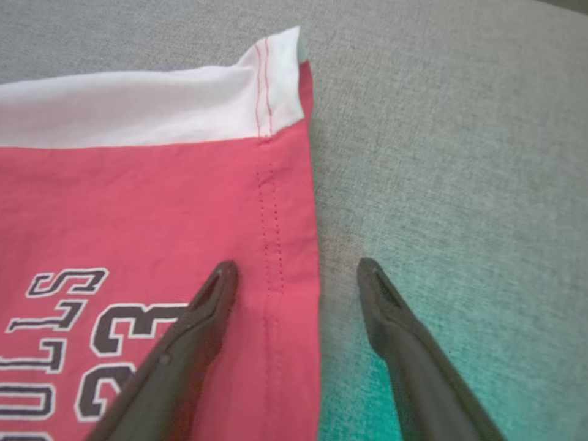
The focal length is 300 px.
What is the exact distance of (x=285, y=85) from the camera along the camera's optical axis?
112 mm

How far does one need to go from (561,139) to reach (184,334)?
15.6 centimetres

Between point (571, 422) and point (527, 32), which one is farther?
point (527, 32)

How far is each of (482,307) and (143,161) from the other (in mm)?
133

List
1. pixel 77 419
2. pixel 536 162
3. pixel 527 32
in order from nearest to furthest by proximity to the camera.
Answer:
pixel 77 419
pixel 536 162
pixel 527 32

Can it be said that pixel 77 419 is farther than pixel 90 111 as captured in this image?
No

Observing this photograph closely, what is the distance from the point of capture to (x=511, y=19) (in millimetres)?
155

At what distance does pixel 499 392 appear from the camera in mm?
88

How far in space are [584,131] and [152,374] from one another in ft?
0.579

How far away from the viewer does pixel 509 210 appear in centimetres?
11.0

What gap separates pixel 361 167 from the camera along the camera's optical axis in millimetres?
119

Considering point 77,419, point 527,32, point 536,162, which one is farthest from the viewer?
point 527,32

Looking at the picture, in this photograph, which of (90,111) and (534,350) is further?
(90,111)

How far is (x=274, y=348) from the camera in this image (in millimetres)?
86

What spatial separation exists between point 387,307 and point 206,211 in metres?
0.068

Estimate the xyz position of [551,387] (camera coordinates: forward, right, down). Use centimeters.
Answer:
(8.8, 8.1, 5.2)

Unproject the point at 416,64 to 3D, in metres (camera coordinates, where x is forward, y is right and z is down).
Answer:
(0.141, 0.055, -0.070)

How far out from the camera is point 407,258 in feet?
0.343

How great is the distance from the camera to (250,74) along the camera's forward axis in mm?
119

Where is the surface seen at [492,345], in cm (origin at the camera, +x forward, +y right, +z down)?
(9.3, 6.4, 4.0)

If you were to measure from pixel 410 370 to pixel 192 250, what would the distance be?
2.92 inches

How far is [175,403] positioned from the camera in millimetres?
57

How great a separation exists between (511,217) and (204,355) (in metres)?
0.113
